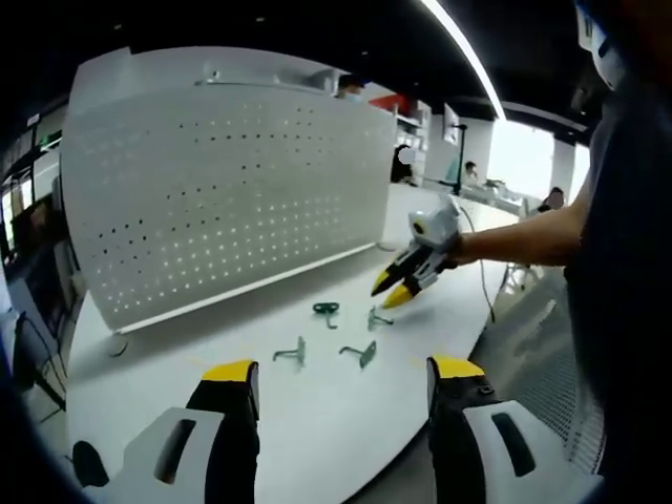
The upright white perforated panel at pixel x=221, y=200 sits 12.3 inches from the camera.
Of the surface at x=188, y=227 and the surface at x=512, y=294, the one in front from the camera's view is the surface at x=188, y=227.
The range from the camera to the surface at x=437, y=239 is 12.6 inches.
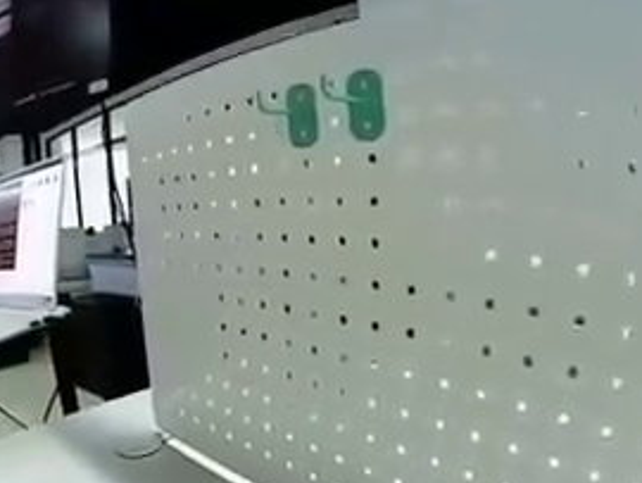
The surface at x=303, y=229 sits 13.7 inches from the camera.
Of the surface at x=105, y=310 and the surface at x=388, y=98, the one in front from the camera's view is the surface at x=388, y=98.
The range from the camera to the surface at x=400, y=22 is 11.0 inches.
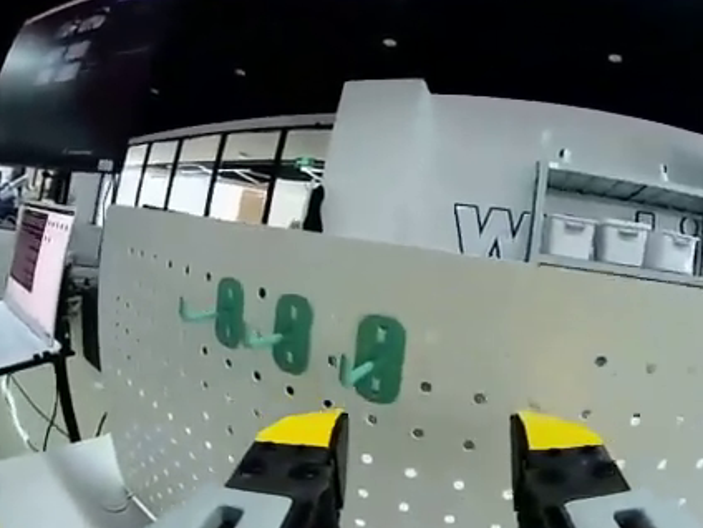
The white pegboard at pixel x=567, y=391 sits 4.9 inches from the camera.
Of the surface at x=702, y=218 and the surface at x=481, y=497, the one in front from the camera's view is the surface at x=481, y=497.
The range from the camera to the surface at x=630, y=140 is 77.5 inches.
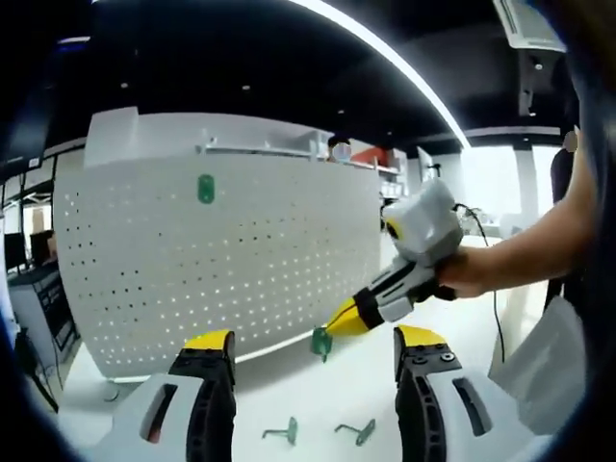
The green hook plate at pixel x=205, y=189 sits 10.9 inches from the camera.
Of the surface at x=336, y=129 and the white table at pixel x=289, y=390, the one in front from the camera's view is the white table at pixel x=289, y=390.
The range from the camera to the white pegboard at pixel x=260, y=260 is 13.4 inches.
